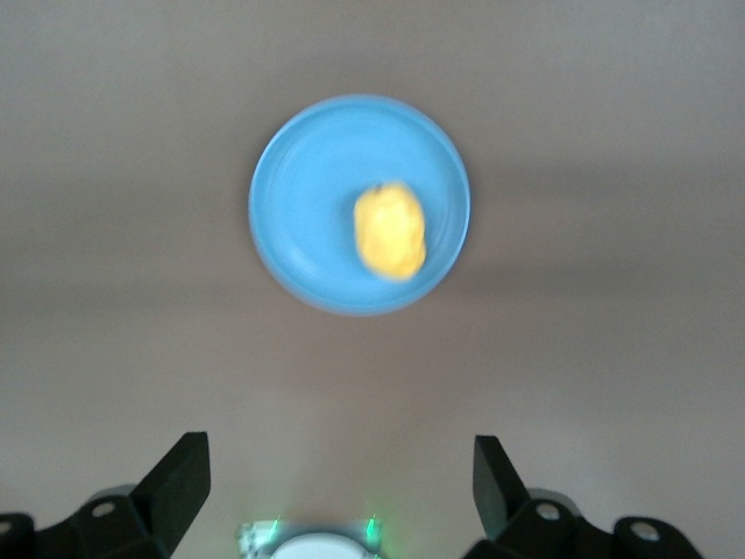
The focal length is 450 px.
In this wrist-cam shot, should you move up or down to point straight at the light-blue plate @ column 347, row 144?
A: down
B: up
B

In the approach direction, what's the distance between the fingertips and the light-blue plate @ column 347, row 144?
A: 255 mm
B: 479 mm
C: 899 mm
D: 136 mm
A

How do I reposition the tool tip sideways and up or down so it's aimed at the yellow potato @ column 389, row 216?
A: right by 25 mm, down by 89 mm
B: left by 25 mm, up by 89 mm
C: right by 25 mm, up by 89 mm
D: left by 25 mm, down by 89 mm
C

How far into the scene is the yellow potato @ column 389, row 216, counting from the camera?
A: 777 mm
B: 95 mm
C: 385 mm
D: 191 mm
C

